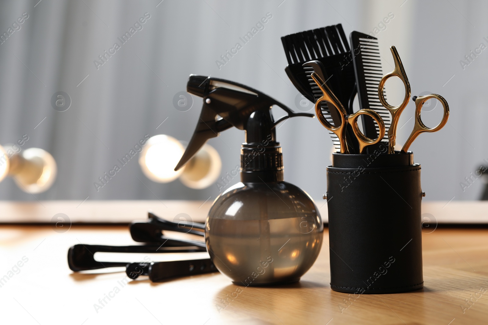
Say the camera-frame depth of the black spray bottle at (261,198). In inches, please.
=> 21.0 inches
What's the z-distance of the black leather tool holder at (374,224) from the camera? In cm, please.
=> 49.9 centimetres
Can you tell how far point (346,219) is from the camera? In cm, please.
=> 50.7 centimetres
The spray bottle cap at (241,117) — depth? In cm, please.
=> 56.4 centimetres
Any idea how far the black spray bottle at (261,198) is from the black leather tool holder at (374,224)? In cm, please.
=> 8.7 centimetres
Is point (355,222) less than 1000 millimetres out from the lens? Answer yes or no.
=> Yes
